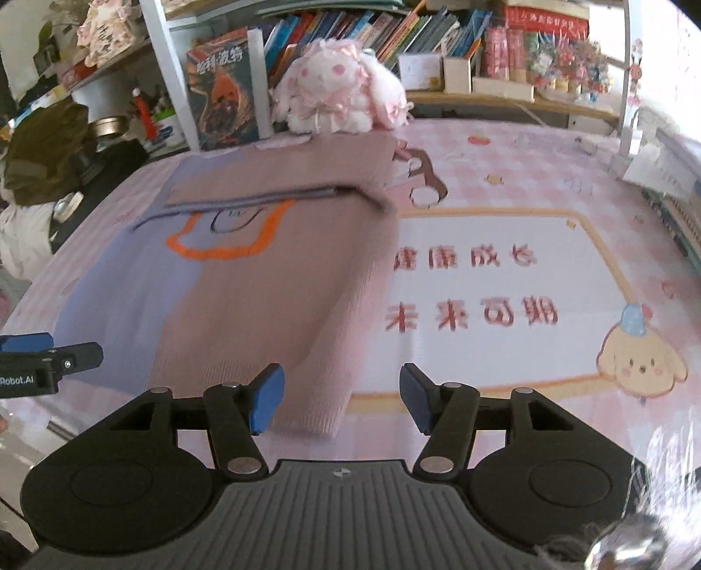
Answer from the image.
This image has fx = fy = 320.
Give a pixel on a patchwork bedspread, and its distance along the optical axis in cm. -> No patchwork bedspread in view, so I can't say.
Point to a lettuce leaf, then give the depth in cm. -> I don't see a lettuce leaf.
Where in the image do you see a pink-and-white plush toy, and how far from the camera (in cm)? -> 338,97, 46.3 centimeters
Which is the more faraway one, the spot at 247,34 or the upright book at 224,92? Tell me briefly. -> Looks like the upright book at 224,92.
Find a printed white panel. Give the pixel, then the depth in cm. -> 490,285, 24.1 centimeters
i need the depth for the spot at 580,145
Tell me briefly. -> 39.5 centimeters.
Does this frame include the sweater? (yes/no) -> Yes
